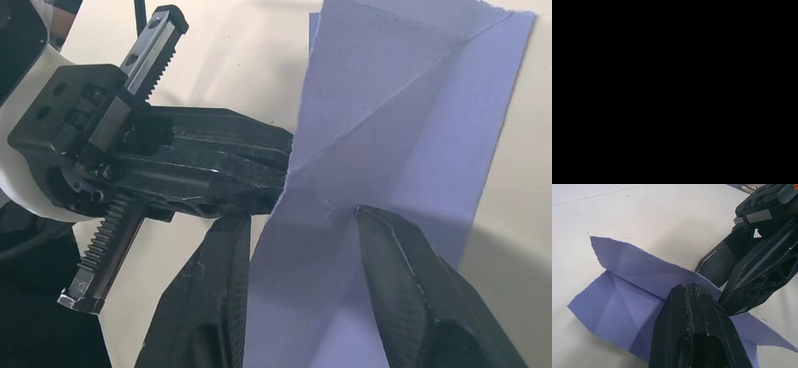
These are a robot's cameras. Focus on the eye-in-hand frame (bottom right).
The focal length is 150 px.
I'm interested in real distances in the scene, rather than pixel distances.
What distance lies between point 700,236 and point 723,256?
12.3 cm

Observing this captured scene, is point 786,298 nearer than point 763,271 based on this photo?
No

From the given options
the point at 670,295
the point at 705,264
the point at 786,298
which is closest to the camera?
the point at 670,295

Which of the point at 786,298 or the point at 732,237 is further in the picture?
the point at 786,298

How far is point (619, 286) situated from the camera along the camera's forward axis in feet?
0.355

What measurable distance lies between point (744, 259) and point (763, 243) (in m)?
0.014

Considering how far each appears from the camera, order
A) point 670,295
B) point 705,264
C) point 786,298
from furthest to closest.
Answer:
point 786,298, point 705,264, point 670,295

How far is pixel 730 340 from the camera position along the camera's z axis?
5.6 centimetres

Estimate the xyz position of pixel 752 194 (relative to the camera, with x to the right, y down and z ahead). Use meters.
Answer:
(0.059, -0.062, 0.114)

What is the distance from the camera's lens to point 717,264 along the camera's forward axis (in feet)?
0.398

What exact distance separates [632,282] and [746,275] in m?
0.077

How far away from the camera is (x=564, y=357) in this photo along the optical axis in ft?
0.288

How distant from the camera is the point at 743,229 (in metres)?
0.122

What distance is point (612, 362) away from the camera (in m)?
0.087

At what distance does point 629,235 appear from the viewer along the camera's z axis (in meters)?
0.200

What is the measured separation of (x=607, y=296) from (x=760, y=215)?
12.0cm

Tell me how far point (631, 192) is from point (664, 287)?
0.905ft

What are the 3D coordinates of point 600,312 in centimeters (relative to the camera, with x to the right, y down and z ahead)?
(-4.7, 2.4, 9.5)

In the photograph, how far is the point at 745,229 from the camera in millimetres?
121

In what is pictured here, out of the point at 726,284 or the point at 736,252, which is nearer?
the point at 726,284

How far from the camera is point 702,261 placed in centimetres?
11.9

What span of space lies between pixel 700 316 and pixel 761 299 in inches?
1.82

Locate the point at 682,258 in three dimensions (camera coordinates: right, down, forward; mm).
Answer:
(9, -21, 188)
